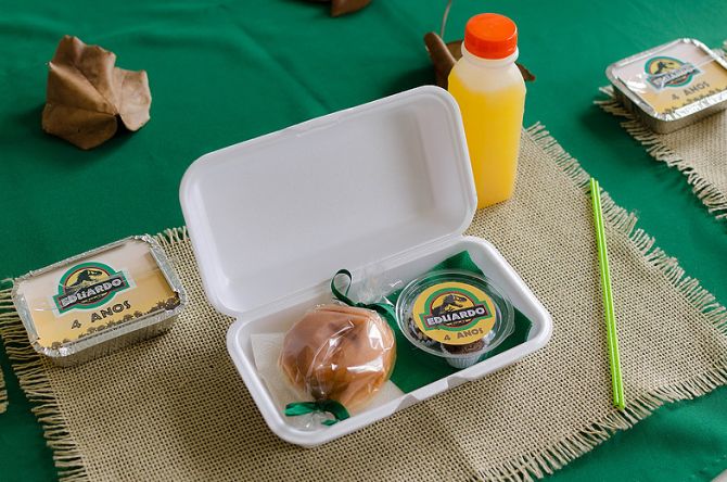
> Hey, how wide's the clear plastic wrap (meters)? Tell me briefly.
Close to 0.068 metres.
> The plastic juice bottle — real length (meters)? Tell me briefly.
About 0.122 metres.
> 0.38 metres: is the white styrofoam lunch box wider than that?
no
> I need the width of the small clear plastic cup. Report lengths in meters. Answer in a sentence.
I'd estimate 0.072 metres.
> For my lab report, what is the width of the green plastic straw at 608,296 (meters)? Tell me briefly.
Somewhere near 0.006 metres.
